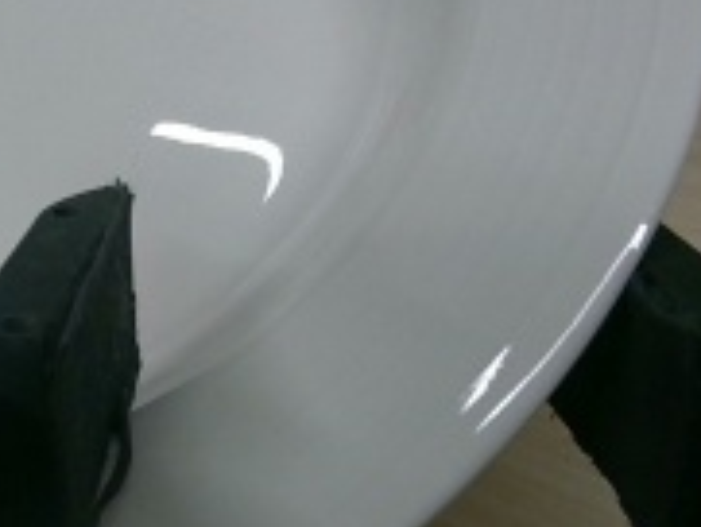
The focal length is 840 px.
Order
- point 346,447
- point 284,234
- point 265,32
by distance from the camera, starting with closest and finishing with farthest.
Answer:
point 346,447, point 284,234, point 265,32

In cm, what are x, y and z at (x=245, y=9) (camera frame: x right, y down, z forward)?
(-2.0, -4.8, 15.4)

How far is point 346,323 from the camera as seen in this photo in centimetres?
8.4

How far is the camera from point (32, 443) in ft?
0.220

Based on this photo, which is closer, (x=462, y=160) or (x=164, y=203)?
(x=462, y=160)

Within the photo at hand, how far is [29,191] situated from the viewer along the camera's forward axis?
0.142 meters

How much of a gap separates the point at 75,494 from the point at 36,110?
0.341 ft

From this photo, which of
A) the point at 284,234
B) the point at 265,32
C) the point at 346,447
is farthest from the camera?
the point at 265,32

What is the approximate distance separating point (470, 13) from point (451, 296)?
3.7cm

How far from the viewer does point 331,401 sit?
0.079 meters

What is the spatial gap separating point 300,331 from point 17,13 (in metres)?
0.118

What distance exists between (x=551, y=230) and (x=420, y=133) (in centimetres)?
2.1

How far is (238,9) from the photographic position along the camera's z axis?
0.155 m

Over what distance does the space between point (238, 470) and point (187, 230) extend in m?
0.059

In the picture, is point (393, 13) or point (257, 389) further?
point (393, 13)

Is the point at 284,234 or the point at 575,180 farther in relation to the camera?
the point at 284,234

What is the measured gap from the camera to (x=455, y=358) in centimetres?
7.8

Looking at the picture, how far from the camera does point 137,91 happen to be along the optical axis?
15.3 centimetres

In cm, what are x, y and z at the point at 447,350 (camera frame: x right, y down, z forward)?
(0.9, 0.8, 7.9)

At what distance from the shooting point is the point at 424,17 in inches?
4.62

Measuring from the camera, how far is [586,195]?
0.273 ft

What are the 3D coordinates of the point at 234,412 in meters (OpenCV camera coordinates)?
(-0.011, 0.014, 0.081)

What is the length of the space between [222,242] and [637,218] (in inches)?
2.53
